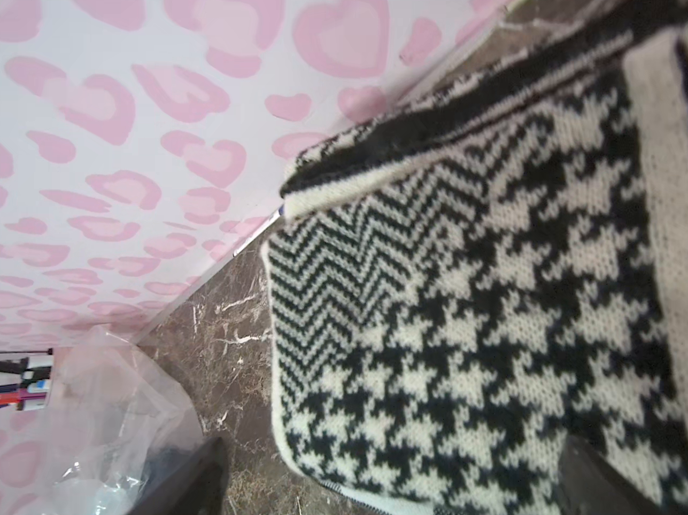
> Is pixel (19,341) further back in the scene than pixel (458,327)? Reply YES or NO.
YES
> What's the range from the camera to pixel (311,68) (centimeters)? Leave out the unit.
28.4
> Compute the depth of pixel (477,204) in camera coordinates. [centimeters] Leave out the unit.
14.5
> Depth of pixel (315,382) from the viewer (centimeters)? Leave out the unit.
21.0
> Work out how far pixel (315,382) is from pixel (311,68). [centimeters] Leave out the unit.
21.8
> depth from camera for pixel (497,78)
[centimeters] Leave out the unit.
17.2
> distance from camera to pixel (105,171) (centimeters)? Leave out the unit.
37.0
